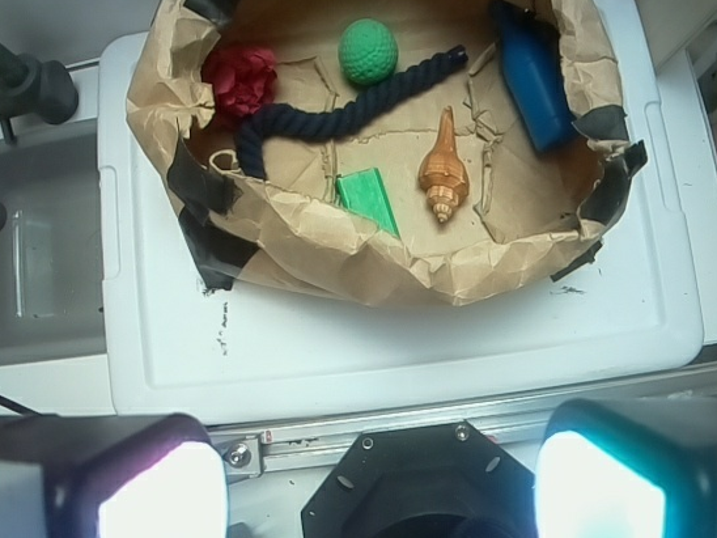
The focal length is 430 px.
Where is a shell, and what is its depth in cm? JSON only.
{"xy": [442, 172], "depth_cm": 25.2}
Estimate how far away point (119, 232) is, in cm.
28.0
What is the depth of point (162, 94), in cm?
18.6
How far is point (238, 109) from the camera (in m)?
0.243
